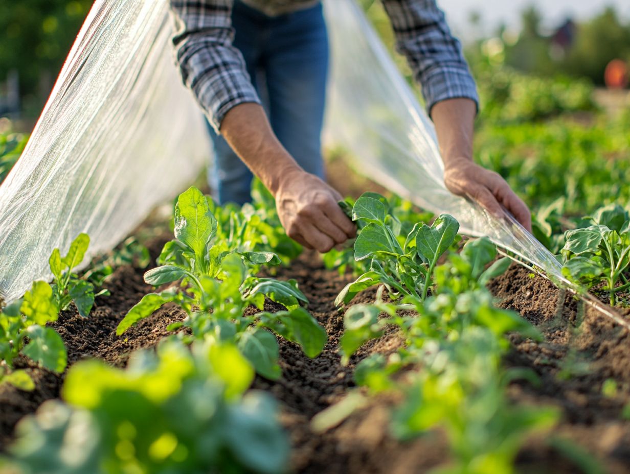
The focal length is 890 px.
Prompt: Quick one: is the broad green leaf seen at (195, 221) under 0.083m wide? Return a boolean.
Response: true

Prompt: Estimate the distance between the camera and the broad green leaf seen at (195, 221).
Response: About 1.44m.

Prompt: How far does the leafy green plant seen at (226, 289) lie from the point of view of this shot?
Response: Its depth is about 1.27m.

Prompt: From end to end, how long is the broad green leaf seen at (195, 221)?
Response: Around 0.12m long.

